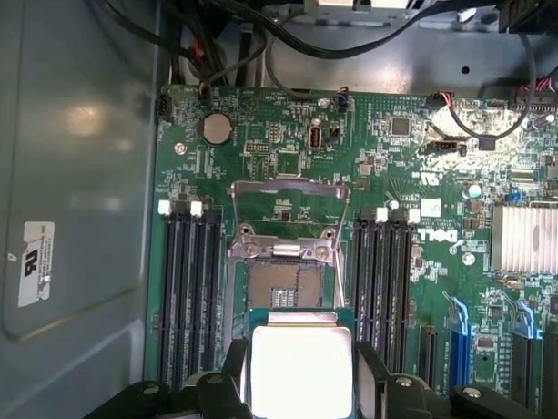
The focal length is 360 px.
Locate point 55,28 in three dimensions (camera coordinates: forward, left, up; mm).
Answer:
(136, 86, 69)

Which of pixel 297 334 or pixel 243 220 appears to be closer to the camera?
pixel 297 334

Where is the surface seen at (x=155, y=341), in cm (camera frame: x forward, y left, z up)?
(23.7, 8.3, -8.8)

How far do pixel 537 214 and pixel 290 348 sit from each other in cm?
19.6

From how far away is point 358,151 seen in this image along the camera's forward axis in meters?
0.241

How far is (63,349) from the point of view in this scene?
15.0 centimetres

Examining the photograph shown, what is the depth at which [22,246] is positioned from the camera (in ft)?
0.403

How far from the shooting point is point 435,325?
9.32 inches

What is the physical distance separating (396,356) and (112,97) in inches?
9.08

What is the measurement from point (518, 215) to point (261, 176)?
16.6cm

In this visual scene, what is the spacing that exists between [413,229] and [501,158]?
0.080 meters

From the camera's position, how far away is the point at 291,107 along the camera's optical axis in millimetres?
242

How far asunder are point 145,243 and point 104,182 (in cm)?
6.5

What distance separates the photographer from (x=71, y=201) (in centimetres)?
15.2

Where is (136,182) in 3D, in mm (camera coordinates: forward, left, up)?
(219, 88, 17)

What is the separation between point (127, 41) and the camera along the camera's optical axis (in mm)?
196

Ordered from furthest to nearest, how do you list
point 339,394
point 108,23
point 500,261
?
point 500,261 → point 108,23 → point 339,394

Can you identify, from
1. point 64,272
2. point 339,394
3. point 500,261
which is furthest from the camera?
point 500,261

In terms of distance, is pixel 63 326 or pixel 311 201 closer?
pixel 63 326

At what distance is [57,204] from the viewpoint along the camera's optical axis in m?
0.142

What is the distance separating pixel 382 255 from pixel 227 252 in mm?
102

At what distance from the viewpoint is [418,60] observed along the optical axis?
256 millimetres

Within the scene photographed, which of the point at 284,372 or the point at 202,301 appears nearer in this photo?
the point at 284,372
